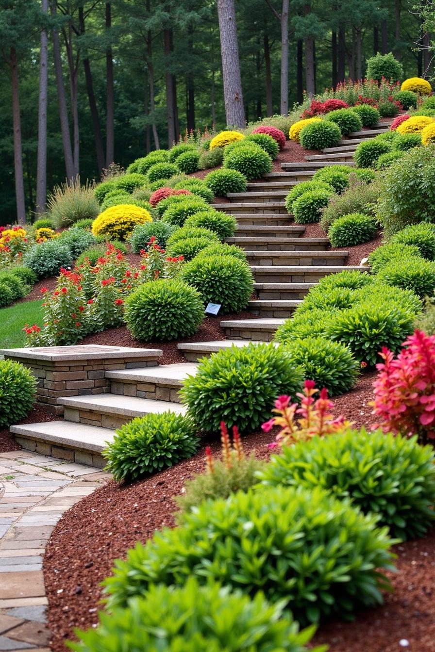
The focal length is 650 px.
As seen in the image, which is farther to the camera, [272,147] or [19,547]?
[272,147]

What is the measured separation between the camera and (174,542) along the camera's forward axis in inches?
85.4

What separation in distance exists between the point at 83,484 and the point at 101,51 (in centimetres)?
2676

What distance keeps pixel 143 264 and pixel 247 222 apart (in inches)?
121

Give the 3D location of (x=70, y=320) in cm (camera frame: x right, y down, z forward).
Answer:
(-167, -6, 734)

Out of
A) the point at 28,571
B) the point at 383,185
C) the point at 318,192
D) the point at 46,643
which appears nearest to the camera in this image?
the point at 46,643

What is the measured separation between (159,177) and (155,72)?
19653 millimetres

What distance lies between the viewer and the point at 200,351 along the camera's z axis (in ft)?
21.3

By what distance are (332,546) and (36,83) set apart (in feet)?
110

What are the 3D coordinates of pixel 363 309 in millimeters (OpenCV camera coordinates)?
(1134, -126, 5016)

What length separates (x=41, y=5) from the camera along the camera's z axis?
23.9 m

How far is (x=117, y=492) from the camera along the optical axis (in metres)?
4.21

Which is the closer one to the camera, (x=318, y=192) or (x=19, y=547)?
(x=19, y=547)

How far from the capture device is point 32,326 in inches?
312

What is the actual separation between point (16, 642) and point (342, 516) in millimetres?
1362

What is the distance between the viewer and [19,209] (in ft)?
75.5

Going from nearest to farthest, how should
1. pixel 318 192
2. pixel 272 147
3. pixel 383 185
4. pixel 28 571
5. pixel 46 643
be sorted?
pixel 46 643, pixel 28 571, pixel 383 185, pixel 318 192, pixel 272 147

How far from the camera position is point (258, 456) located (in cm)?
371

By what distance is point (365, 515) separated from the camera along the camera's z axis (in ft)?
8.29

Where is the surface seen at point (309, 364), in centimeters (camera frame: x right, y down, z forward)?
(64, 27, 454)

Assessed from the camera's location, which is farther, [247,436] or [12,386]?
[12,386]

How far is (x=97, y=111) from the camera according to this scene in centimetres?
3092

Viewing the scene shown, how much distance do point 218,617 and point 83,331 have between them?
6066 mm
